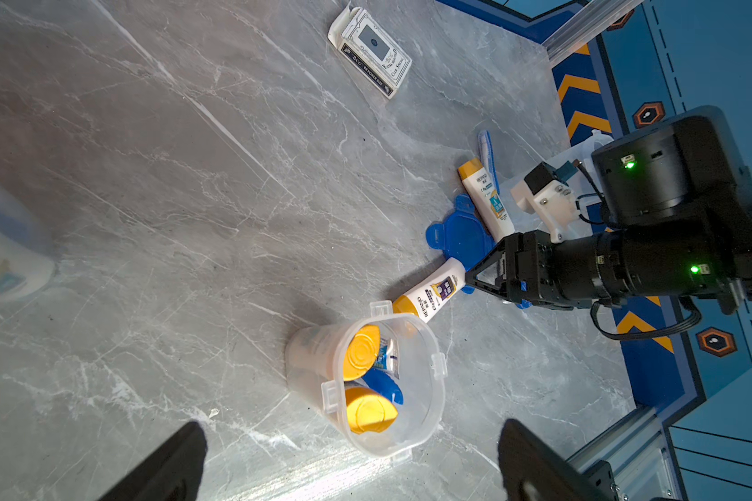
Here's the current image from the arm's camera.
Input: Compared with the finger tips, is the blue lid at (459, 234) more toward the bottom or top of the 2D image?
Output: top
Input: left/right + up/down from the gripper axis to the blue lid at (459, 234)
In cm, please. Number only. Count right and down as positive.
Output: (+14.8, +6.6)
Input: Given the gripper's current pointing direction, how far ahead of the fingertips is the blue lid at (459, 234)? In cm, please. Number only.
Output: 33.3
